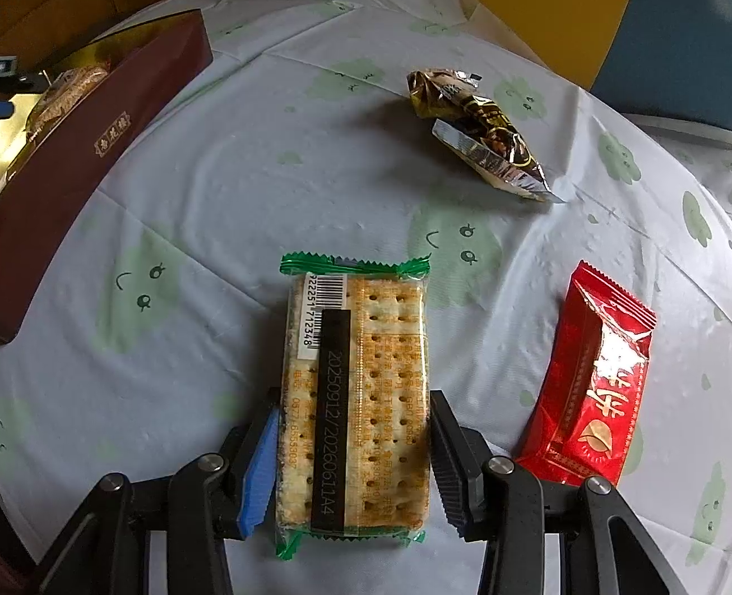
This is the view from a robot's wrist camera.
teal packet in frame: Nope.
gold-brown foil packet position in the image: 480,128
camera distance difference the red snack packet @ 597,381 vs the spot at 152,499: 2.1 inches.
the green-edged cracker packet observed depth: 4.0 inches.
the spot at 547,403 camera distance: 4.7 inches.
